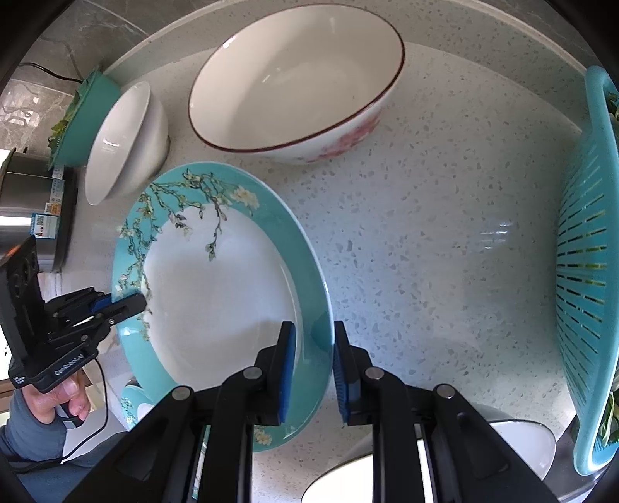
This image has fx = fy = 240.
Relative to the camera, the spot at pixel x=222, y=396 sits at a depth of 6cm.
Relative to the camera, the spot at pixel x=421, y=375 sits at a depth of 12cm.
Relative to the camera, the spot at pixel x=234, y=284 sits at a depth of 15cm.
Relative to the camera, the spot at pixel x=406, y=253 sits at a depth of 13cm.
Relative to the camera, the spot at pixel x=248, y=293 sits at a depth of 14cm.
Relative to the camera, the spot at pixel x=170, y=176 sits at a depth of 14cm.
